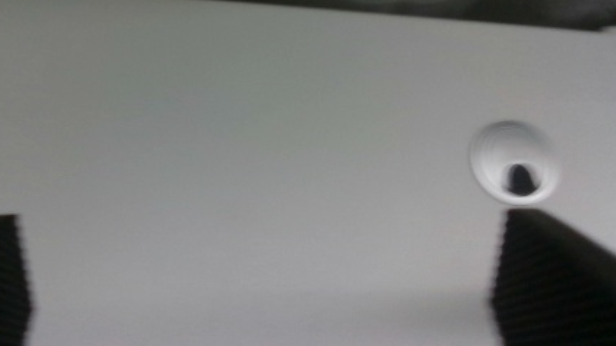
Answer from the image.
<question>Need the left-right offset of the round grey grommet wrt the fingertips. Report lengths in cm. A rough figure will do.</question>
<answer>17 centimetres right.</answer>
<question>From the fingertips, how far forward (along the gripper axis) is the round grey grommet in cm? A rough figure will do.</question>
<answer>28 centimetres.</answer>
